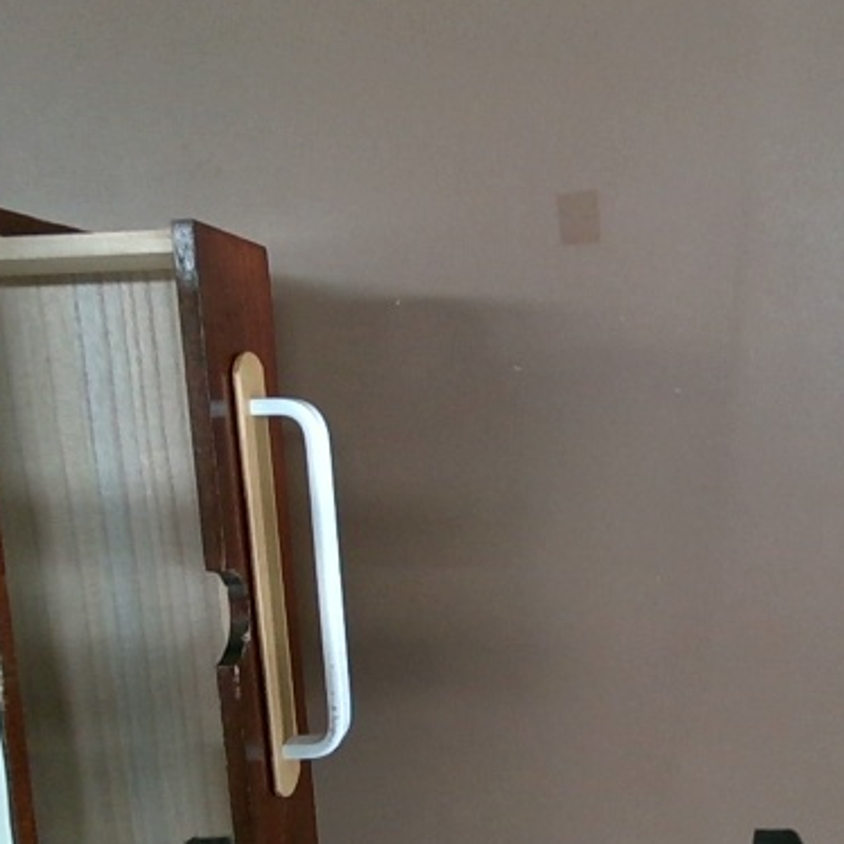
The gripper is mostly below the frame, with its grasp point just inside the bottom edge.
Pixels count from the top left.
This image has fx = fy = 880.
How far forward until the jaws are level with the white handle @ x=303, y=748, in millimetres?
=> Around 240 millimetres
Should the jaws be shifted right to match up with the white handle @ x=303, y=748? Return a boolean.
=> False
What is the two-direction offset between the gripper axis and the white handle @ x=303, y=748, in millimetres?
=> 105 millimetres to the left / 95 millimetres down
